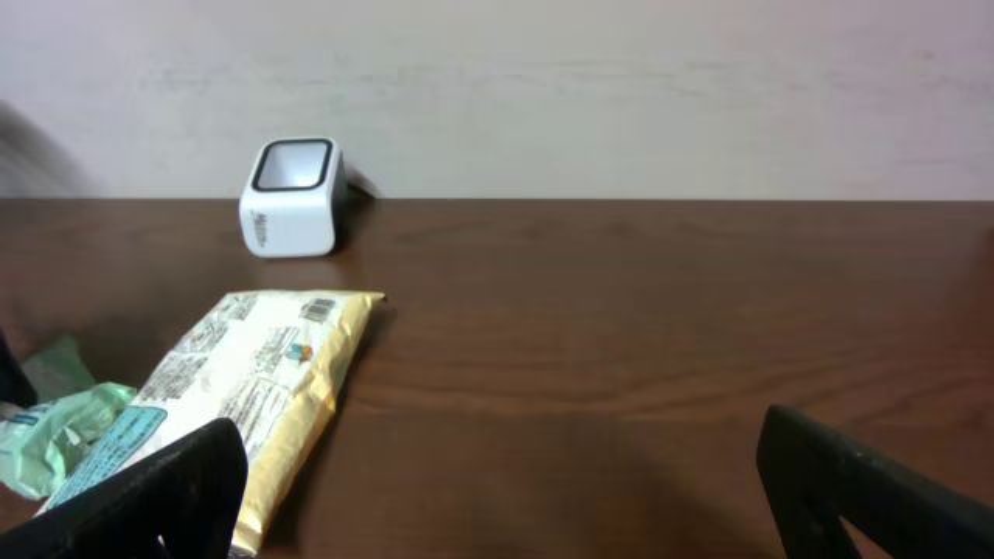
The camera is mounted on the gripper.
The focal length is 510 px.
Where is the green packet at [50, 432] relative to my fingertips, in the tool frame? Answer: 23.8 centimetres to the left, 11.6 centimetres down and 13.6 centimetres forward.
